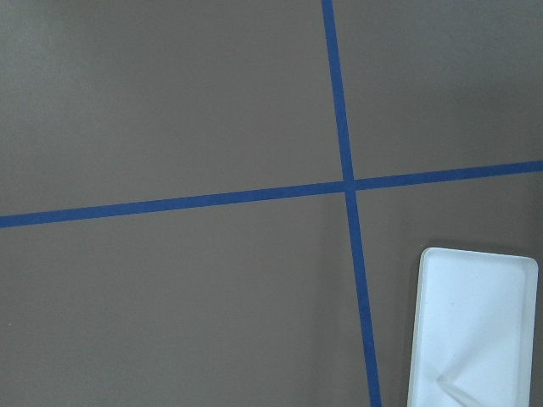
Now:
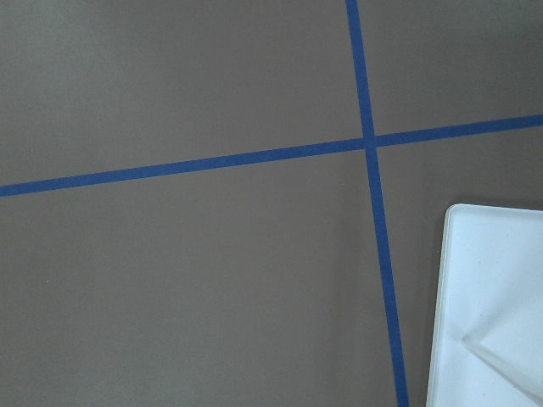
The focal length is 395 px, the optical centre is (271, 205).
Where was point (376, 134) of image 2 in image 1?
[355, 178]
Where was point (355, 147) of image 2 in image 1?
[335, 190]
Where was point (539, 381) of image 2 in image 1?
out of view
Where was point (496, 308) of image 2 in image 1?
[469, 348]
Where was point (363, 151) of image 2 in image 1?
[343, 194]
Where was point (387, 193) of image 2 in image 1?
[365, 236]
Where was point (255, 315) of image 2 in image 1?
[234, 359]
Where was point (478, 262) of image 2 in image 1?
[452, 303]
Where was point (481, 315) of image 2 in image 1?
[454, 355]
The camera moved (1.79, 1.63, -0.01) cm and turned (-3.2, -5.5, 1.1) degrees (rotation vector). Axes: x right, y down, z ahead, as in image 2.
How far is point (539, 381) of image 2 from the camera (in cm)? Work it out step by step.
Same point in image 1: out of view, so can't triangulate
Depth by eye ≈ 34.0 cm
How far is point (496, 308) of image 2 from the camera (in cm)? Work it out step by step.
Same point in image 1: (469, 348)
Lens distortion: small
With the camera's turn undone = (469, 348) rotated by (3.2, 5.5, -1.1) degrees = (517, 326)
Parallax in x = 517 − 496 = 21 px
Pixels from centre = 517 − 271 = 246 px
Depth = (focal length × move right − pixels from centre × move ahead) ÷ parallax = (395 × 1.79 − 246 × (-0.01)) ÷ 21 = (707.05 − (-2.46)) ÷ 21 = 709.51 ÷ 21 = 33.8 cm
